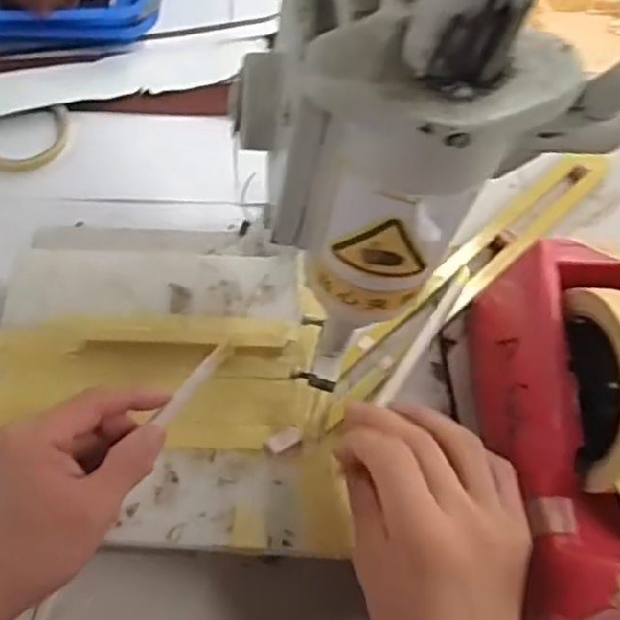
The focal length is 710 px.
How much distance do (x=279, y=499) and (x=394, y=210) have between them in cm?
22.8

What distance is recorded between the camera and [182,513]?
418 millimetres

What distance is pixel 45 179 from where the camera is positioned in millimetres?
576

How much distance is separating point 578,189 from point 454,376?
18.9 centimetres

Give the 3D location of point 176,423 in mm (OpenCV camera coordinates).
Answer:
(-86, 71, 441)

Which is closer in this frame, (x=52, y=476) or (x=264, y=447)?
(x=52, y=476)

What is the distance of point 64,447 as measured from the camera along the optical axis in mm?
363

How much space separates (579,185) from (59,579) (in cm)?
45.4

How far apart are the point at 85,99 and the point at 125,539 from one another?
39.6cm

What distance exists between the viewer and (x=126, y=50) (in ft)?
2.115

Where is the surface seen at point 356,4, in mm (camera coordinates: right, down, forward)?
(16, -113, 263)

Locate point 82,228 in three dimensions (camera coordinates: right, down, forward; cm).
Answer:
(-19.1, -6.8, 56.1)

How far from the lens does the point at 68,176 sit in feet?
1.908

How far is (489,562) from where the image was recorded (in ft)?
1.176

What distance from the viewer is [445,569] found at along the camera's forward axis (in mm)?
350

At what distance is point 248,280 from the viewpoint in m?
0.495

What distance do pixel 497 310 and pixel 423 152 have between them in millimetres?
255

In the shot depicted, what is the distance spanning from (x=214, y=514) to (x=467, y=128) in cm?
28.2

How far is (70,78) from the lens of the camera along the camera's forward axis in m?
0.619
